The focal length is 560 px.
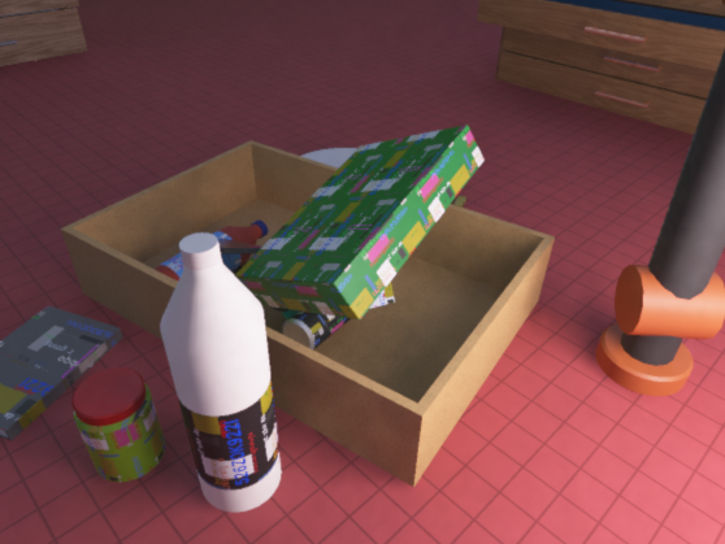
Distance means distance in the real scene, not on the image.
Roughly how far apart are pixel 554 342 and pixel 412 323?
0.21 metres

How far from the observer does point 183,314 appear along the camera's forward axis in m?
0.45

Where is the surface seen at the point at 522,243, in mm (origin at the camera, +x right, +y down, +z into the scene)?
(241, -43, 840)

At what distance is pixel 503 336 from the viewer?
2.466ft

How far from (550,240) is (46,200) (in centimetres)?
96.4

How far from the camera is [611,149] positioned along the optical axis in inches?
54.02

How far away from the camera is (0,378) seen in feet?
2.33

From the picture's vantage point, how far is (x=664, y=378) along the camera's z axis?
71.1cm

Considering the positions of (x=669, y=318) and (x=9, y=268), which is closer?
(x=669, y=318)

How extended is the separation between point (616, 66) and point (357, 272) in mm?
1288

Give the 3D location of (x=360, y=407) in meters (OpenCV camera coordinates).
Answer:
(-0.002, 0.145, 0.600)

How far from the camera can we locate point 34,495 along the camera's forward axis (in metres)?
0.60

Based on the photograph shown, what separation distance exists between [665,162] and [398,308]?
0.86 meters

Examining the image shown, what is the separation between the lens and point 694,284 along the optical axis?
0.65 metres

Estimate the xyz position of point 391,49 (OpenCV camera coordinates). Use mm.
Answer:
(109, -829, 2083)

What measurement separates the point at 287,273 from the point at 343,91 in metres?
1.18

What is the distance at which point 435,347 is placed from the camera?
79.4 cm

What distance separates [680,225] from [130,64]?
5.945 feet

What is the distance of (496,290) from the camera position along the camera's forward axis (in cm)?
90.4
